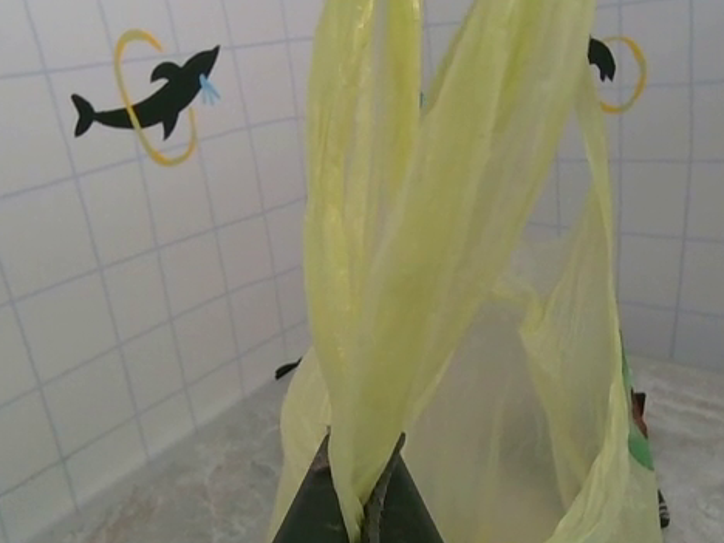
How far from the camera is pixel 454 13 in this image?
0.741 meters

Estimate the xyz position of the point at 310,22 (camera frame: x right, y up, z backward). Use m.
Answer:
(-0.062, 0.296, -0.711)

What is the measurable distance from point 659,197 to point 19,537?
71.7 centimetres

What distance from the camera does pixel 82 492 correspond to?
22.22 inches

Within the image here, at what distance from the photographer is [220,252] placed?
0.657m

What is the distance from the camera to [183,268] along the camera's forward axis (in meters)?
0.621

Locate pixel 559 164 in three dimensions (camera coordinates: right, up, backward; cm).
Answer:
(23.6, 12.8, -72.7)

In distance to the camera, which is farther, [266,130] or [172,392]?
[266,130]

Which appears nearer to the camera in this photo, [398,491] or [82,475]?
[398,491]

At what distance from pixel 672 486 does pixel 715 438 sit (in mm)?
79

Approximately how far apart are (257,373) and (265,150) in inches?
10.30

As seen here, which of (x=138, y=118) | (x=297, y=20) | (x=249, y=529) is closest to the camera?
(x=249, y=529)

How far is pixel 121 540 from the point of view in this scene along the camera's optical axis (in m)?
0.493

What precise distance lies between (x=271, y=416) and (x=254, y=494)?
11.7 centimetres

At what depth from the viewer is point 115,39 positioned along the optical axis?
530mm

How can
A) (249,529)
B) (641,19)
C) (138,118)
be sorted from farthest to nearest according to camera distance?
1. (641,19)
2. (138,118)
3. (249,529)

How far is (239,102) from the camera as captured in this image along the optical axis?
0.648m

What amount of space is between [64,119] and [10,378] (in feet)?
0.728

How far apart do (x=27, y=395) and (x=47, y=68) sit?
276 mm

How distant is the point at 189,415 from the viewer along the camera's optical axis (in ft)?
2.137

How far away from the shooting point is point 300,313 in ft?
2.519

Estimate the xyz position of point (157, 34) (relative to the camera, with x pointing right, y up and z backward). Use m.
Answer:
(-0.194, 0.224, -0.562)
